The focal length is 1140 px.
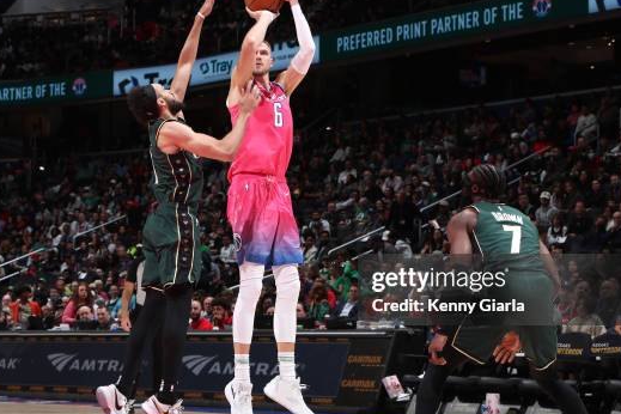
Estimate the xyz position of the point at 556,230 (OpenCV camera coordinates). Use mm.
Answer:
(3601, 341, 16732)

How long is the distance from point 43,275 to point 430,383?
21.9 metres

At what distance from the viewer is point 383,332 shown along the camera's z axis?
39.3ft

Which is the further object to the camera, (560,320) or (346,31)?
(346,31)

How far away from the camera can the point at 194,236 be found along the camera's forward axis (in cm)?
726

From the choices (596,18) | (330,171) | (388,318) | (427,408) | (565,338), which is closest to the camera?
(427,408)

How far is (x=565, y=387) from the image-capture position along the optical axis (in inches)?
254

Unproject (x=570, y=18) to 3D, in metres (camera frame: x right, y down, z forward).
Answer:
(4.90, -3.56, 21.62)

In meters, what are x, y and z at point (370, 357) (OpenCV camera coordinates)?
(0.63, 1.58, 12.05)

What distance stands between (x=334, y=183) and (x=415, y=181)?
351 cm

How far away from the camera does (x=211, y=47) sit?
29.9m

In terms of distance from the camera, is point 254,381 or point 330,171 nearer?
point 254,381

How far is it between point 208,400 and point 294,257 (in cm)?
658

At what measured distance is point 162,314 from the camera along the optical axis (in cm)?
738

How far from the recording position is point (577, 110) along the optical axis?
2214 centimetres

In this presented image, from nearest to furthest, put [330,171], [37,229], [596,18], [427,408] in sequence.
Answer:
[427,408], [596,18], [330,171], [37,229]

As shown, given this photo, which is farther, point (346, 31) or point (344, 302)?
point (346, 31)

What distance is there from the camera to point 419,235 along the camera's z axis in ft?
64.1

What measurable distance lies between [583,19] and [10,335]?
12059mm

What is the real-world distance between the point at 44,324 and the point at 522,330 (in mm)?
12389

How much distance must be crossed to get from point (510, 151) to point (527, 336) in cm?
1513

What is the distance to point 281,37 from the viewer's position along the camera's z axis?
26731 mm

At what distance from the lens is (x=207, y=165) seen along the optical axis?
97.0 ft
